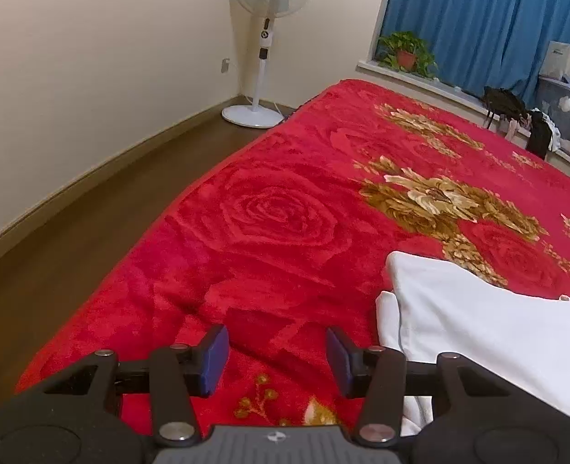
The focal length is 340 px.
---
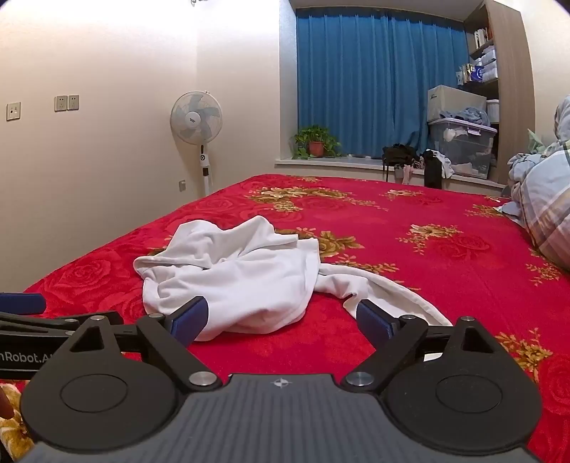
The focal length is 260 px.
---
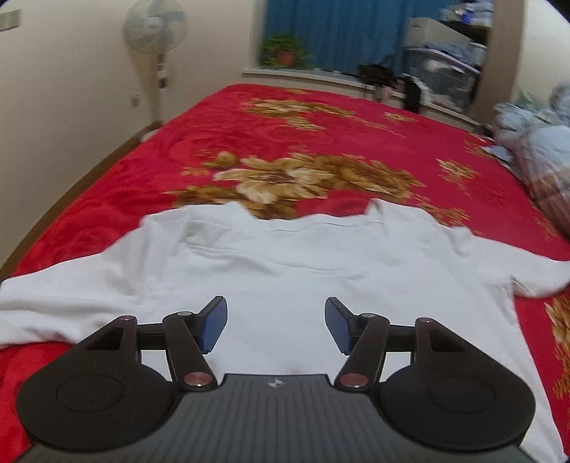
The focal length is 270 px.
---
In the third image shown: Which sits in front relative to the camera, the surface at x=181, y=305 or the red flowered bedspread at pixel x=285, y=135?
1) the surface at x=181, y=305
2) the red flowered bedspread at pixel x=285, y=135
1
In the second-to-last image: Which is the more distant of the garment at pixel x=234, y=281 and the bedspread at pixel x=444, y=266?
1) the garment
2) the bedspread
2
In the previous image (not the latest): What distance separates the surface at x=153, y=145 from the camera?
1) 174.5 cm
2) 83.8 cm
1
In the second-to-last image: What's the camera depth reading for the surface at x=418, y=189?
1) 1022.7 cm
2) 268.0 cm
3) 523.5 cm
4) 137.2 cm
4
